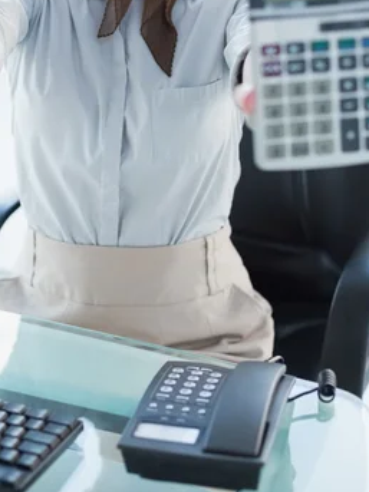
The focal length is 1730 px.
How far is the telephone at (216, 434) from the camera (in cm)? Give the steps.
Edge pixels: (126, 425), (277, 425)
Actual span across the line of sight ≈ 14.1 cm
Apparent span = 277 − 126 = 151 px
Distance = focal length × actual span ÷ apparent span = 1730 × 14.1 ÷ 151 = 161.5 cm
